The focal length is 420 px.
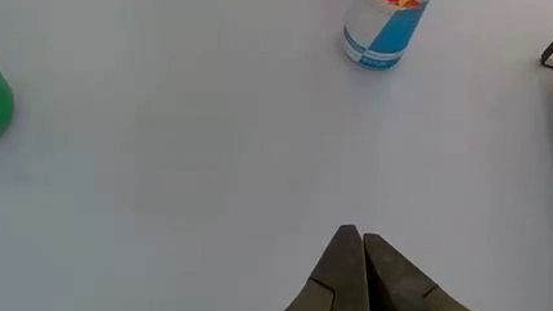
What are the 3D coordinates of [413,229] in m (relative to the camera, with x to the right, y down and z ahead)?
(0.090, 0.048, 0.261)

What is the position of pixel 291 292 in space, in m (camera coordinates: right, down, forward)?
(0.009, 0.078, 0.231)

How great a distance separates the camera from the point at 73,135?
27.0 cm

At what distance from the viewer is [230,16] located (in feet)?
1.131

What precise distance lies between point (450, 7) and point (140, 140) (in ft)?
1.026

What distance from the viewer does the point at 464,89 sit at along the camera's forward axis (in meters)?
0.336

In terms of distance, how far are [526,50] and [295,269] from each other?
313mm

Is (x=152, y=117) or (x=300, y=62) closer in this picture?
(x=152, y=117)

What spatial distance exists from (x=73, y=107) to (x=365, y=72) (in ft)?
0.687

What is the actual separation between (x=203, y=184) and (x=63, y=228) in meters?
0.079

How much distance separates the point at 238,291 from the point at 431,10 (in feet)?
1.027

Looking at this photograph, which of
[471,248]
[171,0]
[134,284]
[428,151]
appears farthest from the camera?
[171,0]

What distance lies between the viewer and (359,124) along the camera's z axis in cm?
30.3

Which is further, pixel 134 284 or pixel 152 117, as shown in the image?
pixel 152 117

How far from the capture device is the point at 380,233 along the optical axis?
257 millimetres

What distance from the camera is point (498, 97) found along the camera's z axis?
0.337 metres

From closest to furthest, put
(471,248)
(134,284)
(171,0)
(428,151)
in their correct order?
(134,284) < (471,248) < (428,151) < (171,0)

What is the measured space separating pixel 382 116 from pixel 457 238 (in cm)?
10.5

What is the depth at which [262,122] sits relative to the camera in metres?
0.293

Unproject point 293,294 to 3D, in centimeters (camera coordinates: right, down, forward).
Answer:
(1.0, 7.9, 23.1)

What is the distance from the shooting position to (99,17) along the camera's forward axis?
0.327 meters

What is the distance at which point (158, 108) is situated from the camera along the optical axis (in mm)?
288

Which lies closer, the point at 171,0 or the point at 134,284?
the point at 134,284
